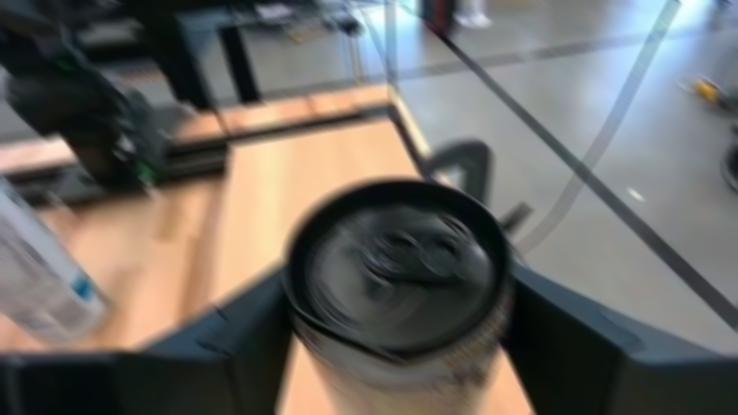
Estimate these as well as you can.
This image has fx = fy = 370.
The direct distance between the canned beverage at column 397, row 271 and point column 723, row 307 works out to 1.6 m.
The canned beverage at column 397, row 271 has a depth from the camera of 0.1 m.
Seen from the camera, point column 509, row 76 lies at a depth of 2.5 m.
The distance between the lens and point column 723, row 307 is 1.2 m.
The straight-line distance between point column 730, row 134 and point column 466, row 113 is 1.3 m.
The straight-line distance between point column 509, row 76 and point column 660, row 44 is 1.2 m.
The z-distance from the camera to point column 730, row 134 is 1.8 m.
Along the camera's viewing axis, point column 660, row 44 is 2.6 m out.
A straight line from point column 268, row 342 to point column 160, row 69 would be 0.9 m long.
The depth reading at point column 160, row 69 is 0.8 m.
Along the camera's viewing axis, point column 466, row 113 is 2.2 m out.
